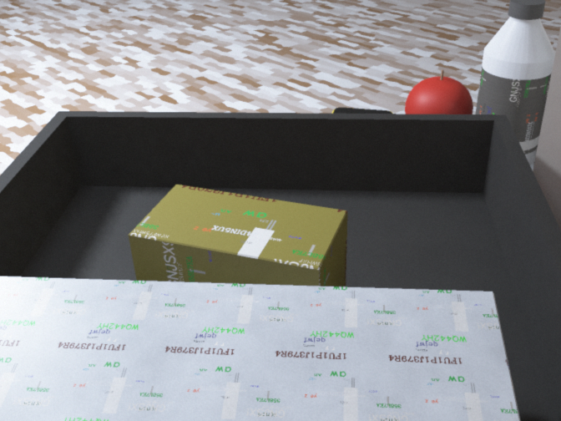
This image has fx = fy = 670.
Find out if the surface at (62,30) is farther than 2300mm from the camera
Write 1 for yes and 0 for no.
0

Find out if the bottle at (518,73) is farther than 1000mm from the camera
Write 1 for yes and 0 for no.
0

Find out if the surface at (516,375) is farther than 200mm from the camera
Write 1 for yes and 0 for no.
1

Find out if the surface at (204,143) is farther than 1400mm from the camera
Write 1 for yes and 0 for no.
0

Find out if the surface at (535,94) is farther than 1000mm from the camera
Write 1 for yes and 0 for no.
0

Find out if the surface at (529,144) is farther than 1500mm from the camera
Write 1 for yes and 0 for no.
0

